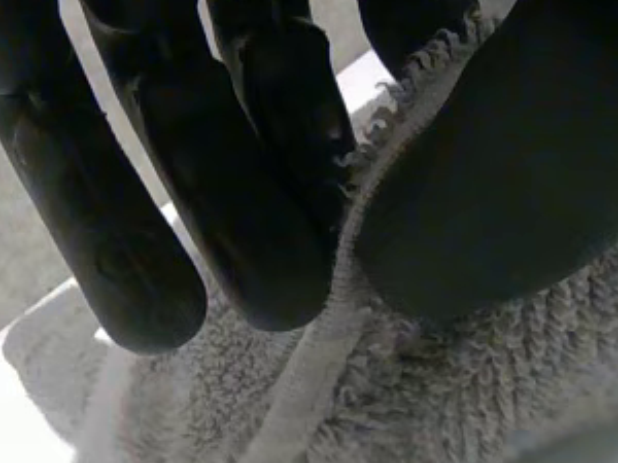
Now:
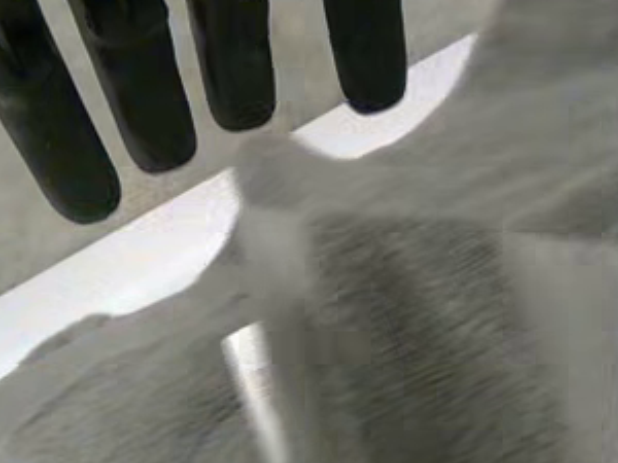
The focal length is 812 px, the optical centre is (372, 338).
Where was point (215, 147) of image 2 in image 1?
hidden
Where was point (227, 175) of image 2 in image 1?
hidden
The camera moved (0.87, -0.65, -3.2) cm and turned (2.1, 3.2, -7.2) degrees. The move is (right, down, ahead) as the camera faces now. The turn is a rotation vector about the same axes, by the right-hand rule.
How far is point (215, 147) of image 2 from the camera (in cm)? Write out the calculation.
Match in image 1: hidden, so can't triangulate
Depth ≈ 65.0 cm
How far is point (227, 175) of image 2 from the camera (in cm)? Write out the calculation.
Match in image 1: hidden, so can't triangulate
Depth ≈ 63.1 cm
